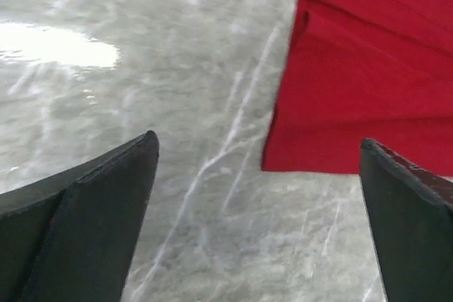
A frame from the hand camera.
In the left-right direction, the fabric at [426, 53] is displaced from the claw by 6.3 in to the right.
The axial distance from the jaws to the fabric is 7.6 in.
